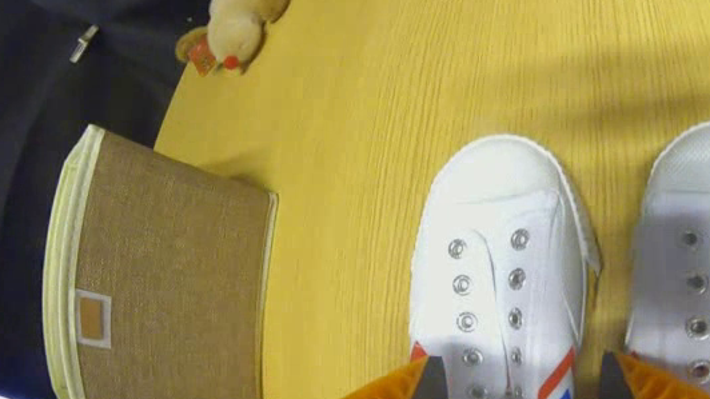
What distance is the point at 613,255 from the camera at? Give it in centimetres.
approx. 17.8 cm
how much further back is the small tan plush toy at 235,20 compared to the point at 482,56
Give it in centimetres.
approx. 24.5 cm
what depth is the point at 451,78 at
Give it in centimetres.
approx. 28.6 cm
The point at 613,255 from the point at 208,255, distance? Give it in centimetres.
approx. 28.5 cm
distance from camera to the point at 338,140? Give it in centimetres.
approx. 35.1 cm
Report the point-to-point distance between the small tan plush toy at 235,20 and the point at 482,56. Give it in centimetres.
approx. 38.2 cm
